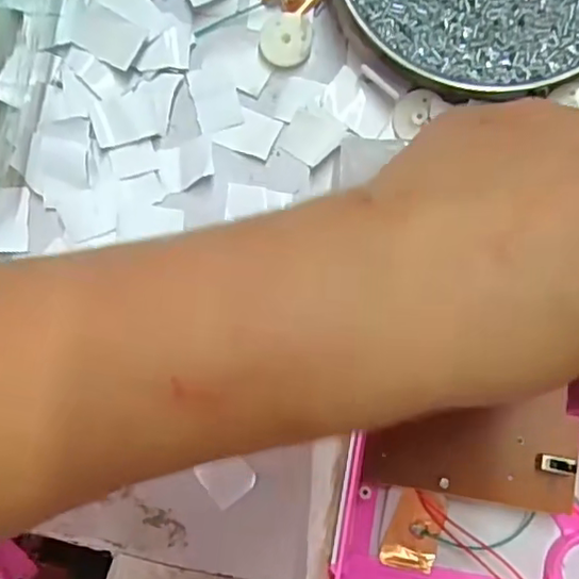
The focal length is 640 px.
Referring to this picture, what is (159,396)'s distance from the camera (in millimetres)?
127

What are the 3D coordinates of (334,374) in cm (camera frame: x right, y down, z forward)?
(0.9, 1.7, 12.7)

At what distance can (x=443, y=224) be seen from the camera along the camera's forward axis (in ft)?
0.466

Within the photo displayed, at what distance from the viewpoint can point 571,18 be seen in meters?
0.262

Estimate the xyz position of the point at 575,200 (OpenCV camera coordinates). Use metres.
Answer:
(0.066, -0.021, 0.147)

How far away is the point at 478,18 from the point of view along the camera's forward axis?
0.274 meters

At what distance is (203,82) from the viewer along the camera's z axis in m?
0.293

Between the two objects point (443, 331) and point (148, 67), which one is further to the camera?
point (148, 67)

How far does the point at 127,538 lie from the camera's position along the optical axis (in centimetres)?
27.7

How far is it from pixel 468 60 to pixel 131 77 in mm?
149

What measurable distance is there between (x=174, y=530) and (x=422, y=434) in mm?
120

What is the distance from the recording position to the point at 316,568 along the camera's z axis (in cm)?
22.9

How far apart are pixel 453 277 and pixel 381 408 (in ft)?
0.105

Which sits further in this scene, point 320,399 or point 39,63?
point 39,63

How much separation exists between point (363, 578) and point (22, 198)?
0.218m

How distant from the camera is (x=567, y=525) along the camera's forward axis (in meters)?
0.231

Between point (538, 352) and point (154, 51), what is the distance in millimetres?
224

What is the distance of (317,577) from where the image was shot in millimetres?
229

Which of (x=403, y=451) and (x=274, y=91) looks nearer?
(x=403, y=451)

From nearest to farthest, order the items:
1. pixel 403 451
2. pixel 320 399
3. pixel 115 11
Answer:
pixel 320 399, pixel 403 451, pixel 115 11

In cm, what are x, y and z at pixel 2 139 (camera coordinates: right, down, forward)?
(-12.9, -6.7, 29.8)

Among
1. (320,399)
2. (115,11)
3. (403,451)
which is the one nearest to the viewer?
(320,399)

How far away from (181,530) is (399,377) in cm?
18.1
